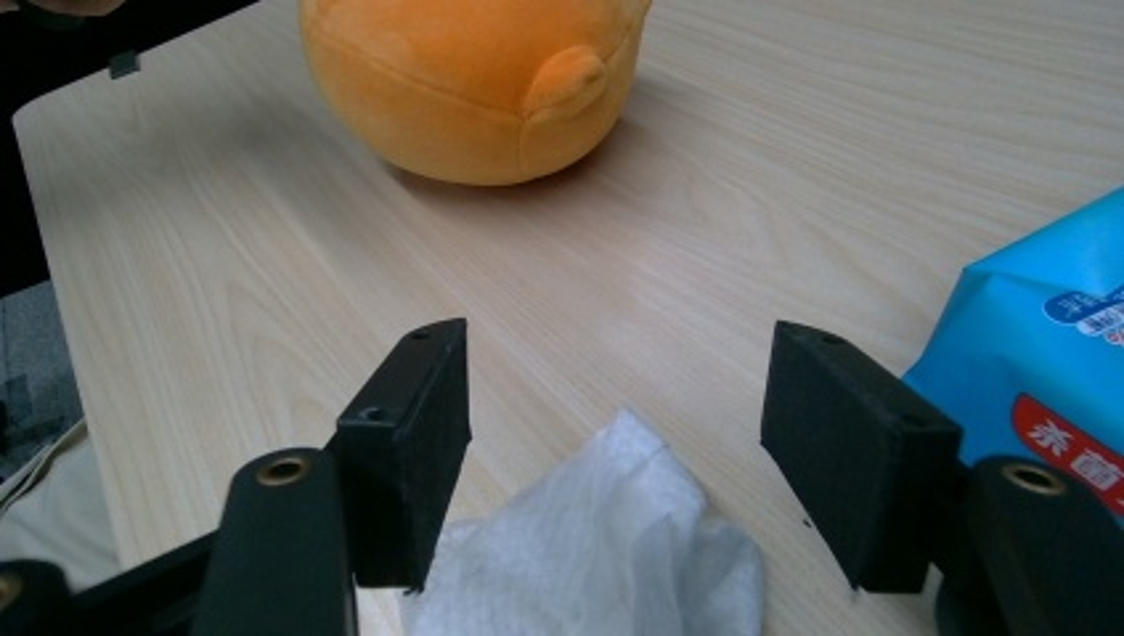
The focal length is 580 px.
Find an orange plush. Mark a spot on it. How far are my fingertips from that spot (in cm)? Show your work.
Where the fingertips would meet: pixel (606, 362), depth ≈ 11.2 cm
Orange plush: pixel (478, 86), depth ≈ 20.3 cm
Forward = object depth - fingertip depth = 20.3 - 11.2 = 9.1 cm
Right of the fingertips ≈ -3.8 cm
Down from the fingertips ≈ -9.1 cm
Total distance = sqrt(forward^2 + right^2 + down^2) = sqrt(9.1^2 + (-3.8)^2 + (-9.1)^2) = 13.4 cm
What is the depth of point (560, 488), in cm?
14.2
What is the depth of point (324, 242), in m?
0.267
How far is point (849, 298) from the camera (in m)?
0.195
